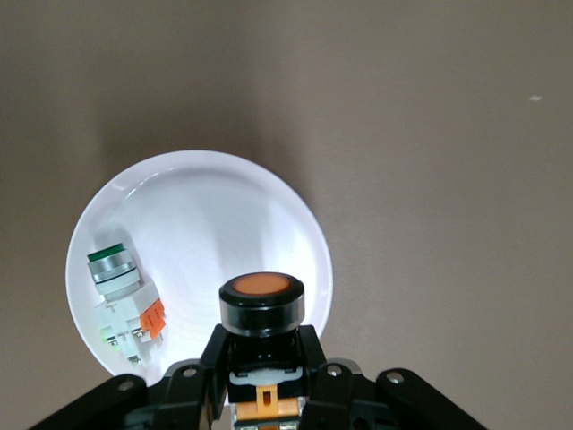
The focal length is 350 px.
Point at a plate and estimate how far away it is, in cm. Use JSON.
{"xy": [201, 219], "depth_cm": 24.7}
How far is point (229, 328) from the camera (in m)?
0.13
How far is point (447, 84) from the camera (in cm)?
24.8
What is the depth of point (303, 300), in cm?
13.6
